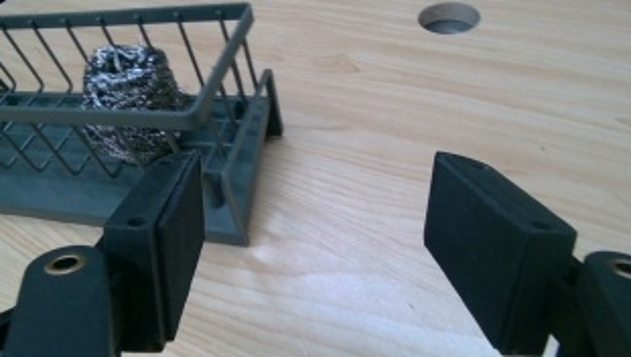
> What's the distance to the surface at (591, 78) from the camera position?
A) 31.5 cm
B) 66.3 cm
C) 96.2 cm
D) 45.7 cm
A
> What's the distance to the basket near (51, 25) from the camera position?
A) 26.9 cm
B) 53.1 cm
A
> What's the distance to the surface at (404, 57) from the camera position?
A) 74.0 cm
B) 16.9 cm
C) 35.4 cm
C
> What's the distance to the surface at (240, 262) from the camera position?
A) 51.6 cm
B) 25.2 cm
B
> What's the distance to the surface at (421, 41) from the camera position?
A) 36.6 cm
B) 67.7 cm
A
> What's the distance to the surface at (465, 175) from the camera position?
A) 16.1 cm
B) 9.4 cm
B
